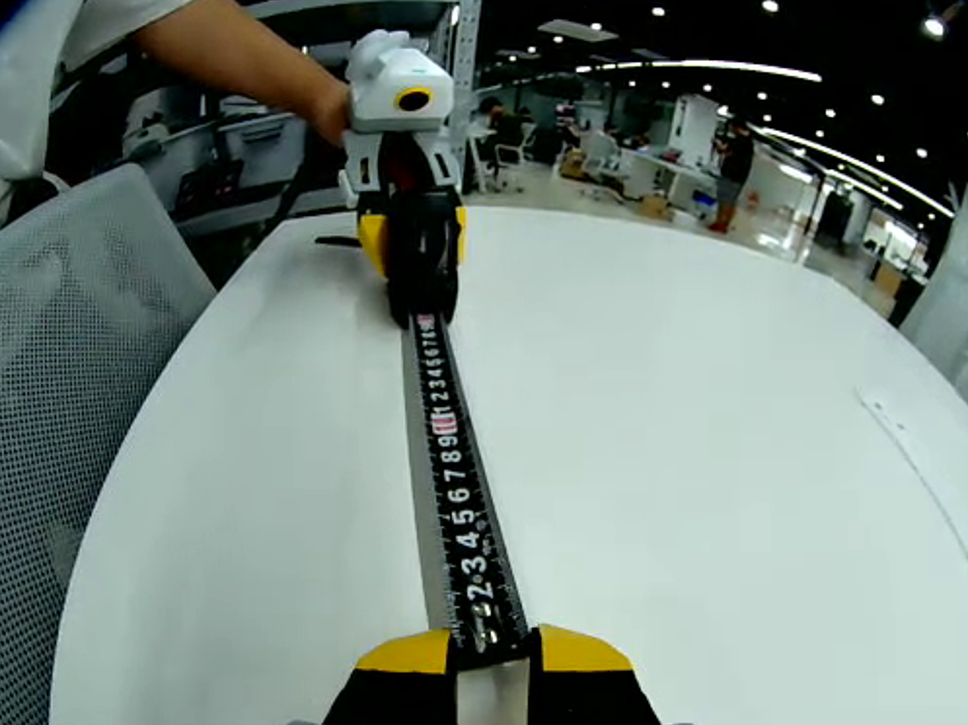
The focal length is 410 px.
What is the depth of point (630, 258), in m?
0.460
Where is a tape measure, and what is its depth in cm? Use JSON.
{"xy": [458, 527], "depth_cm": 15.0}
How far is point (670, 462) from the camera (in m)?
0.203
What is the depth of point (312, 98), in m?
0.263
